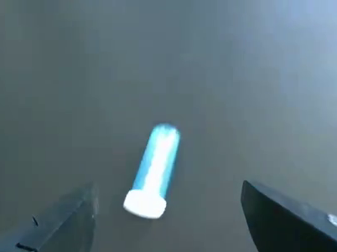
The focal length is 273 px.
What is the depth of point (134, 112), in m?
0.236
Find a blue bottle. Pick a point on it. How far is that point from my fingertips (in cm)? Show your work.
Where the fingertips would meet: at (178, 196), depth ≈ 10.9 cm
Blue bottle: at (154, 171), depth ≈ 19.1 cm
Ahead = object depth - fingertip depth = 19.1 - 10.9 = 8.2 cm
Right of the fingertips ≈ -0.9 cm
Down from the fingertips ≈ -0.4 cm
Distance = √(ahead² + right² + down²) = √(8.2² + (-0.9)² + (-0.4)²) = 8.3 cm
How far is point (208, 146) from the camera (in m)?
0.217
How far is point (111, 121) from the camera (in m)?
0.233
